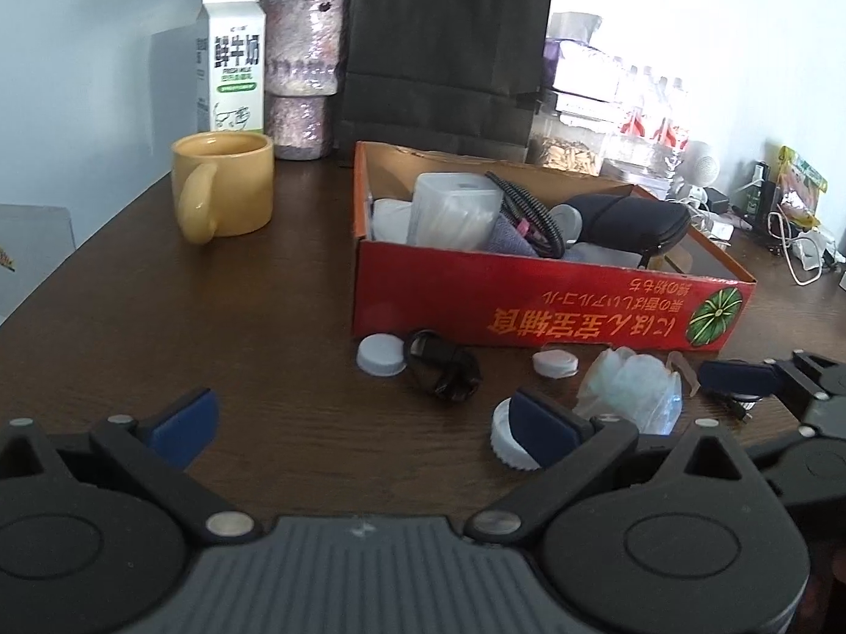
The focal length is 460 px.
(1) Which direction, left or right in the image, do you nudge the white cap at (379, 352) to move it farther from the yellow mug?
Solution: Right.
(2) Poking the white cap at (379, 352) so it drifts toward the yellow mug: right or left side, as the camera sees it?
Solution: Right.
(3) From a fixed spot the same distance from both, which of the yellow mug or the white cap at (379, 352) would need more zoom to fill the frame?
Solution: The white cap.
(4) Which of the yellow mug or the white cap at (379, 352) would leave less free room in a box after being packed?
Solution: The yellow mug.
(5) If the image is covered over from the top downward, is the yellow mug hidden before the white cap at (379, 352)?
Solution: Yes.
